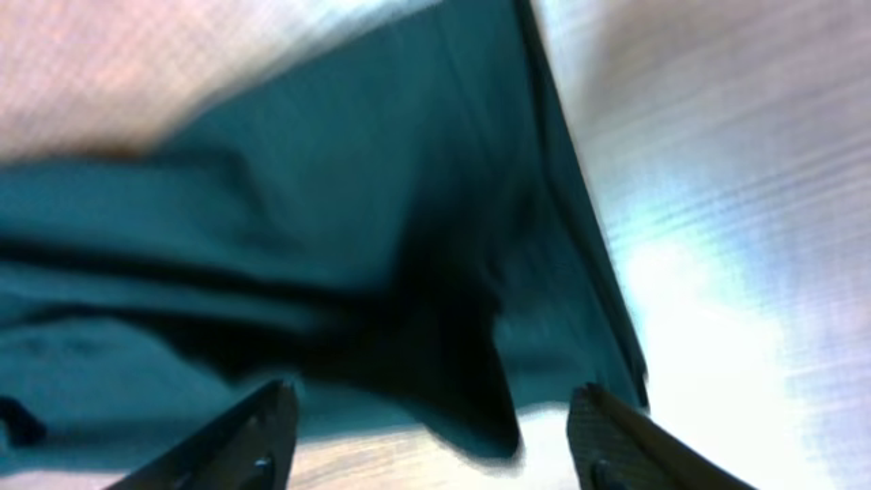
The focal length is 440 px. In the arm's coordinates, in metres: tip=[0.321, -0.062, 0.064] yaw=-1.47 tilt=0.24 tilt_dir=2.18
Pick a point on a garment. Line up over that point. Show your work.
Garment: at (346, 245)
Going straight down, the gripper lands at: (476, 238)
Error right in the picture ≈ -0.049 m
Error up in the picture ≈ -0.010 m
Picture right, in the arm's axes = (cos(yaw), sin(yaw)) = (cos(-1.47), sin(-1.47)) = (0.101, -0.995)
Picture up, in the arm's axes = (-sin(yaw), cos(yaw)) = (0.995, 0.101)
Move = error right · picture right + error up · picture up = -0.049 · (0.101, -0.995) + (-0.010) · (0.995, 0.101) = (-0.015, 0.048) m
Goal = tip + move = (0.321, -0.062) + (-0.015, 0.048) = (0.306, -0.014) m
Length of the move = √((-0.015)² + 0.048²) = 0.050 m
Lined up before the move (within 0.02 m)? 0.050 ≥ 0.02, so no
